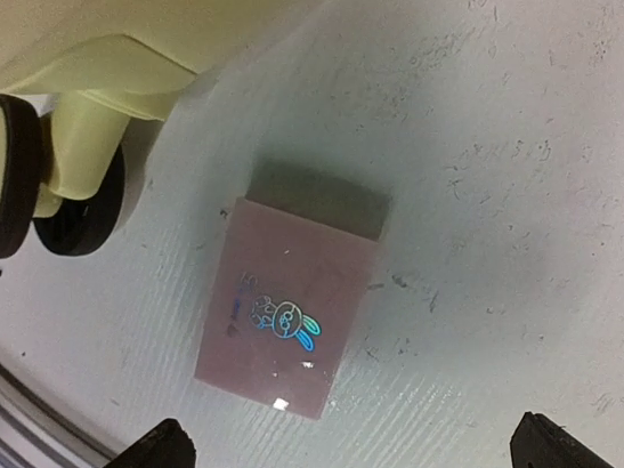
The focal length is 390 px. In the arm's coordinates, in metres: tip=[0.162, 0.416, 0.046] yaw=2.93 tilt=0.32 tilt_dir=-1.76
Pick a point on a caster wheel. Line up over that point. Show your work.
Caster wheel: pixel (30, 191)
Spot straight below the gripper: (355, 361)
Offset right in the image ≈ -0.095 m
Offset up in the image ≈ 0.069 m
Image right, in the arm's axes = (cos(yaw), sin(yaw)) = (cos(2.93), sin(2.93)) = (-0.978, 0.210)
Image up, in the arm's axes = (-sin(yaw), cos(yaw)) = (-0.210, -0.978)
Move = offset right × image right + offset up × image up = -0.095 × (-0.978, 0.210) + 0.069 × (-0.210, -0.978) = (0.078, -0.087) m
New position = tip + move = (0.162, 0.416) + (0.078, -0.087) = (0.240, 0.329) m
Length of the move = √(0.078² + (-0.087)²) = 0.117 m
Lined up before the move (within 0.02 m)? 0.117 ≥ 0.02, so no
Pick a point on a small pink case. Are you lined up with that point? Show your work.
Small pink case: pixel (293, 321)
Spot straight below the gripper: (355, 361)
Offset right in the image ≈ -0.020 m
Offset up in the image ≈ 0.019 m
Image right, in the arm's axes = (cos(yaw), sin(yaw)) = (cos(2.93), sin(2.93)) = (-0.978, 0.210)
Image up, in the arm's axes = (-sin(yaw), cos(yaw)) = (-0.210, -0.978)
Move = offset right × image right + offset up × image up = -0.020 × (-0.978, 0.210) + 0.019 × (-0.210, -0.978) = (0.016, -0.023) m
New position = tip + move = (0.162, 0.416) + (0.016, -0.023) = (0.178, 0.393) m
Length of the move = √(0.016² + (-0.023)²) = 0.028 m
Lined up (within 0.02 m)? 0.028 ≥ 0.02, so no
